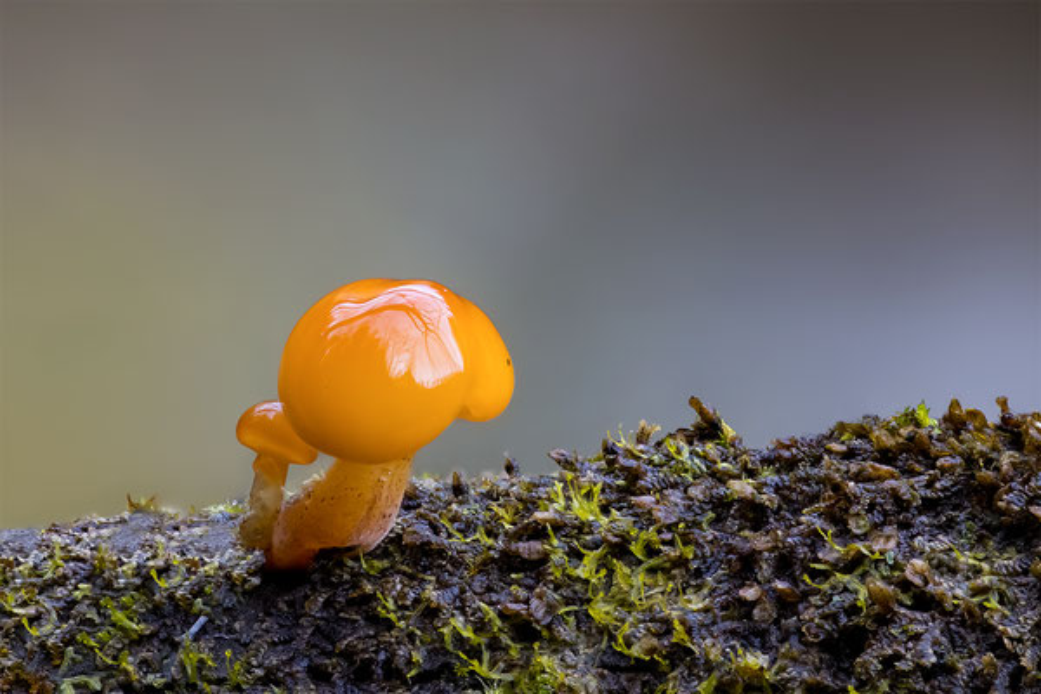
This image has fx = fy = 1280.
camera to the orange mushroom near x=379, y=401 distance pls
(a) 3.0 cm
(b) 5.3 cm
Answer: (b)
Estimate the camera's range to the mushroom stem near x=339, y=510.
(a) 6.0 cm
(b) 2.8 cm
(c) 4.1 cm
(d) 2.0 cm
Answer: (a)
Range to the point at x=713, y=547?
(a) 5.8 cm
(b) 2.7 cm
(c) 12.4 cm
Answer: (a)
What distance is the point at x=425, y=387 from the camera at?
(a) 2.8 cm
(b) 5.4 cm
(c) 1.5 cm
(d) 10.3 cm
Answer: (b)
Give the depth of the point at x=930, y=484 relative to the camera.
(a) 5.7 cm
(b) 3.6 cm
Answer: (a)
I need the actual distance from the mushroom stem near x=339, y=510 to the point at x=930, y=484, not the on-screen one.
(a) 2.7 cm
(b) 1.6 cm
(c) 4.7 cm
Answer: (a)
